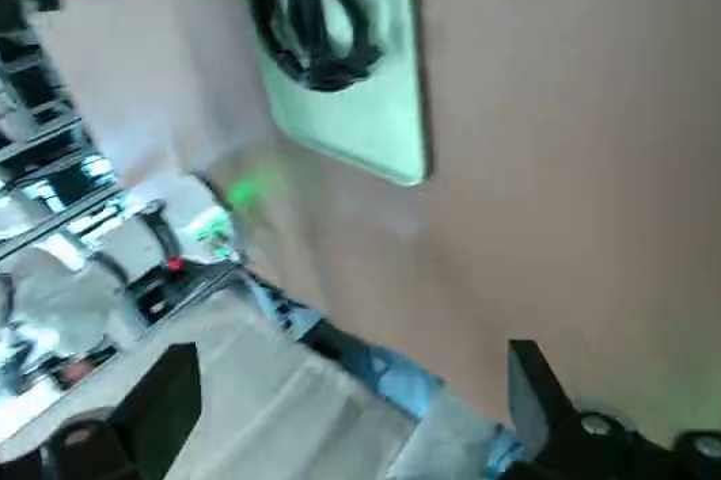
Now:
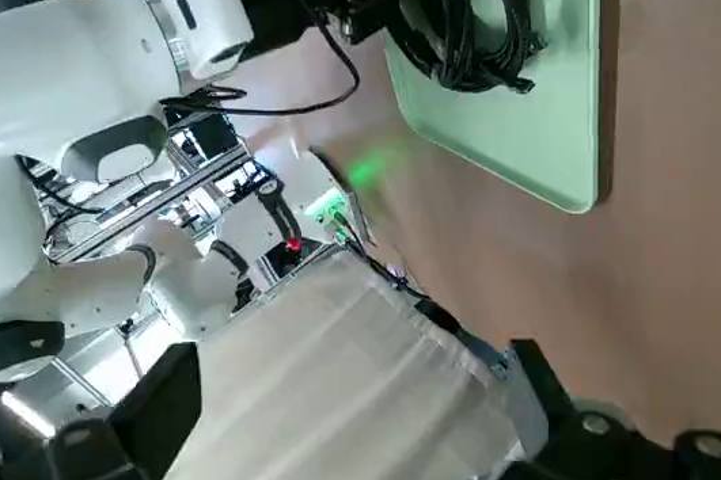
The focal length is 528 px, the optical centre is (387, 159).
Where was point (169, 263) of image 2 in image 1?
[43, 283]
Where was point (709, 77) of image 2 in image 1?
[478, 67]
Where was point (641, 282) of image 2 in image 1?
[461, 236]
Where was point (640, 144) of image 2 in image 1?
[447, 122]
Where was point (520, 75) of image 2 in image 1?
[366, 78]
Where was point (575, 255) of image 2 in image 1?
[416, 225]
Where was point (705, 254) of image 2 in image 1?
[495, 199]
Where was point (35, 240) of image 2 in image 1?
out of view
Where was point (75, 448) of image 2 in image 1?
on the gripper
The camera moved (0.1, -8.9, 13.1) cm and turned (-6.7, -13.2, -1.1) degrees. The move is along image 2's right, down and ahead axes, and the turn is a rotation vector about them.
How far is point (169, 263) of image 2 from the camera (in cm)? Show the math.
In image 1: (43, 283)
Lens distortion: small
Without the rotation = (43, 283) rotated by (6.7, 13.2, 1.1) degrees = (199, 205)
Disparity in y = 205 − 263 = -58 px
Pixels from centre = 205 − 159 = 46 px
Depth = (focal length × move down − pixels from centre × move ahead) ÷ disparity = (528 × (-8.9) − 46 × 13.1) ÷ (-58) = (-4699.2 − 602.6) ÷ (-58) = -5301.8 ÷ (-58) = 91.4 cm
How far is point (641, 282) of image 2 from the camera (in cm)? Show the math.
In image 1: (461, 236)
Lens distortion: small
Without the rotation = (461, 236) rotated by (6.7, 13.2, 1.1) degrees = (589, 179)
Disparity in y = 179 − 282 = -103 px
Pixels from centre = 179 − 159 = 20 px
Depth = (focal length × move down − pixels from centre × move ahead) ÷ disparity = (528 × (-8.9) − 20 × 13.1) ÷ (-103) = (-4699.2 − 262) ÷ (-103) = -4961.2 ÷ (-103) = 48.2 cm
